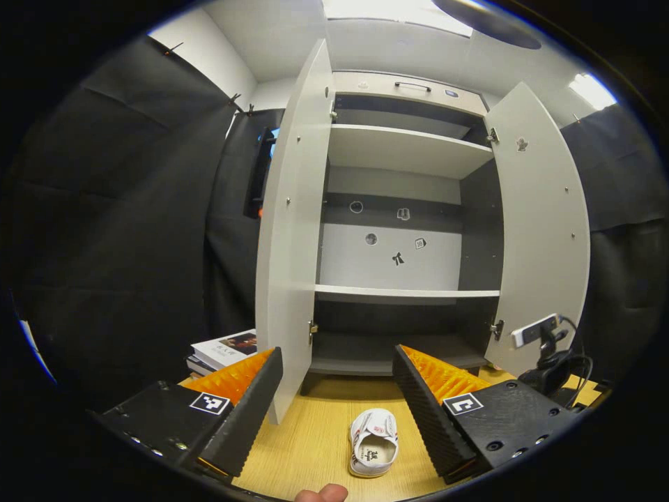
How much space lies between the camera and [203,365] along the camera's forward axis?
0.382 meters

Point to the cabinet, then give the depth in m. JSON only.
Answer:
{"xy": [396, 223], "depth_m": 0.696}

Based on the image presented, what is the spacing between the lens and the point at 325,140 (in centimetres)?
41.7

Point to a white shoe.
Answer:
[373, 452]

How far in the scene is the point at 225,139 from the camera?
836 mm

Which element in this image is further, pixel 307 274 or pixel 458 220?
pixel 458 220

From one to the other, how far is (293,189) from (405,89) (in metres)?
0.521

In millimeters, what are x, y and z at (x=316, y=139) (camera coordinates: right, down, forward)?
(-33, -215, 333)

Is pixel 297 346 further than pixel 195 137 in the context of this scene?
No

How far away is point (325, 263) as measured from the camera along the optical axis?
0.716 meters

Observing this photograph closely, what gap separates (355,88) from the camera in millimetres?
448

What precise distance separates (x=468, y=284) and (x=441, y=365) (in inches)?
23.49

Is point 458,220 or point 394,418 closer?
point 394,418

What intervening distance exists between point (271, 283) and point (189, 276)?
686 millimetres

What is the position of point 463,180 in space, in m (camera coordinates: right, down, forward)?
(0.442, -0.277, 0.640)

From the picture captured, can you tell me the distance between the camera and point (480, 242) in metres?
0.534

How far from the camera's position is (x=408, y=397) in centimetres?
9.6

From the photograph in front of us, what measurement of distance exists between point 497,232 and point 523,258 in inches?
5.29

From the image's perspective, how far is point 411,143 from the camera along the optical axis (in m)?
0.481
